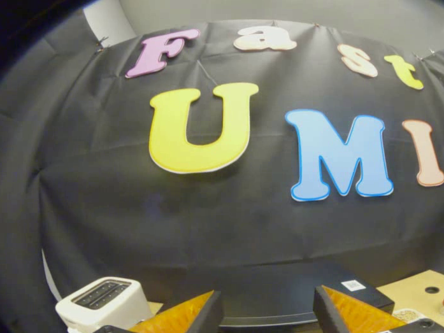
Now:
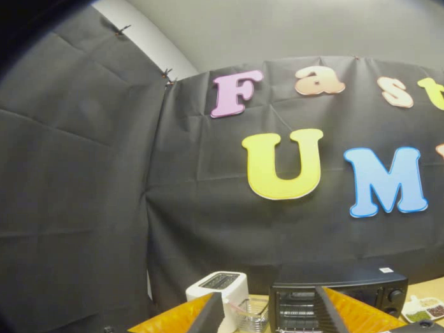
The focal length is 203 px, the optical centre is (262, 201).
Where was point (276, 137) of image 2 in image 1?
[194, 93]
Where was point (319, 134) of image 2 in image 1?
[253, 88]
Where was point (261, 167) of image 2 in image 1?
[168, 130]
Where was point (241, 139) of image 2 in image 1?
[151, 97]
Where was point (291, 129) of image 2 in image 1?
[217, 84]
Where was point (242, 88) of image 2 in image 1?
[170, 46]
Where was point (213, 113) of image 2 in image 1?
[129, 73]
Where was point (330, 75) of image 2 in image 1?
[281, 34]
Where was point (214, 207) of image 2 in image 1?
[106, 187]
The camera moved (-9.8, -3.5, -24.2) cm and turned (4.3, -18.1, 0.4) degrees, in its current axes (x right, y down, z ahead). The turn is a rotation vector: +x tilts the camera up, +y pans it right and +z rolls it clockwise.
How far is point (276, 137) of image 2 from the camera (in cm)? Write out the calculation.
Same point in image 1: (194, 93)
Lens distortion: too large to triangulate
Depth ~ 88.1 cm
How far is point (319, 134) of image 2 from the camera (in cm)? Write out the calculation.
Same point in image 1: (253, 88)
Lens distortion: too large to triangulate
Depth ~ 83.2 cm
